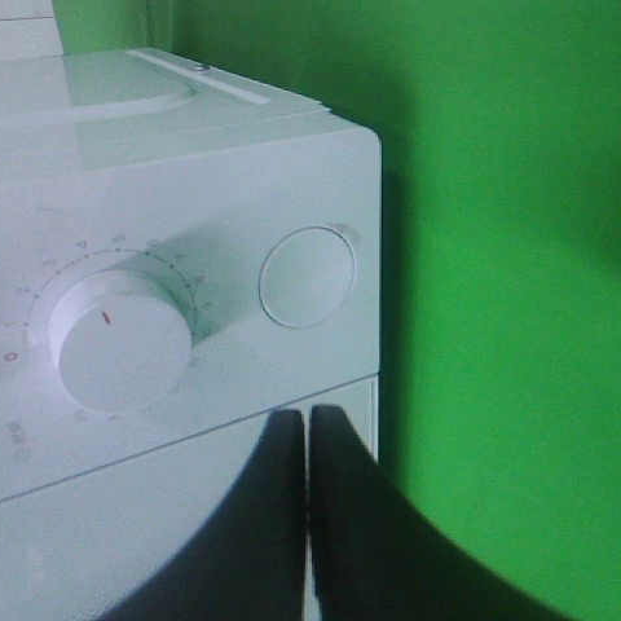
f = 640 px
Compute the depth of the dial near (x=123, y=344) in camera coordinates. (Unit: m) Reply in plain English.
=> Seen from the camera, the dial near (x=123, y=344) lies at a depth of 0.176 m.
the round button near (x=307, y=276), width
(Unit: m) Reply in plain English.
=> Width-wise, the round button near (x=307, y=276) comes in at 0.036 m.
